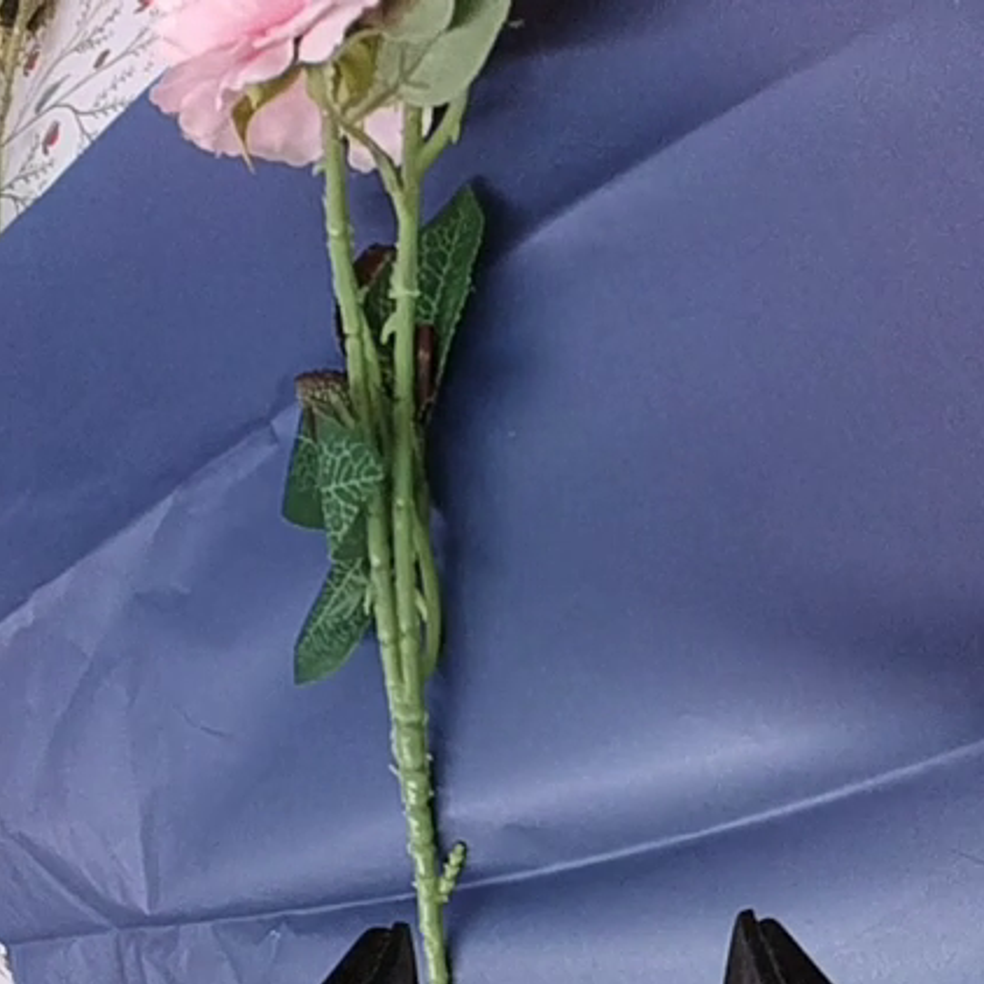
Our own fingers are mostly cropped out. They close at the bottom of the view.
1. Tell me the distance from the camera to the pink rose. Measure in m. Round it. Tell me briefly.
Approximately 0.13 meters.
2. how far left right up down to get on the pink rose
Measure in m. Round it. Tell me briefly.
About 0.07 meters left and 0.12 meters up.
